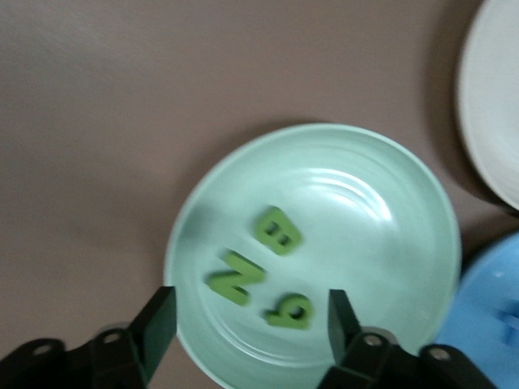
The lateral correction needed for the pale green plate at 315,250 is to the right.
Looking down the gripper's axis, the fingertips are behind the pale green plate at 315,250 by 7.7cm.
